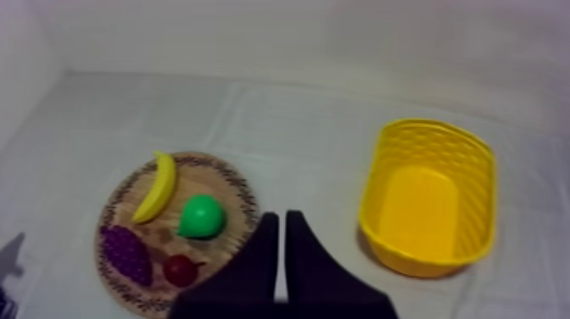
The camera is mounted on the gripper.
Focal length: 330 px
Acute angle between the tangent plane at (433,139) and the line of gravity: 6°
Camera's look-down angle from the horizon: 53°
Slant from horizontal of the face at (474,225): 77°
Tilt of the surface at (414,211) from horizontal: 0°
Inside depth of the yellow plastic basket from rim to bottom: 10.4 cm
